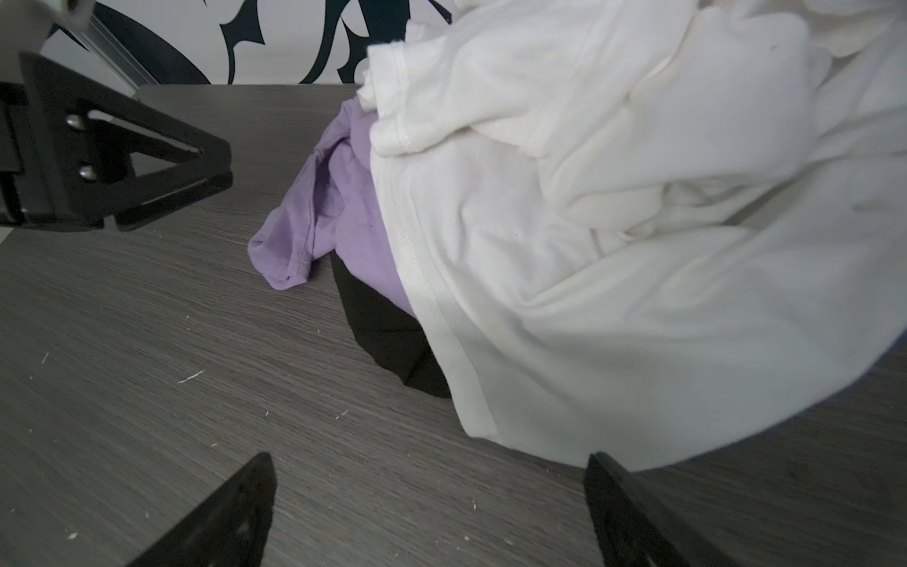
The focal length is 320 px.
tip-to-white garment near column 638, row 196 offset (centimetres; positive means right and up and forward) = [+7.3, +6.2, +5.2]
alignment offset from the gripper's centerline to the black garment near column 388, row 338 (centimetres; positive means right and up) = [-3.0, -2.8]
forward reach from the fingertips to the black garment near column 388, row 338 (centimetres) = 9.7
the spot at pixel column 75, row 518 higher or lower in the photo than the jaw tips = lower
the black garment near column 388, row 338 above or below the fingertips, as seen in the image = above
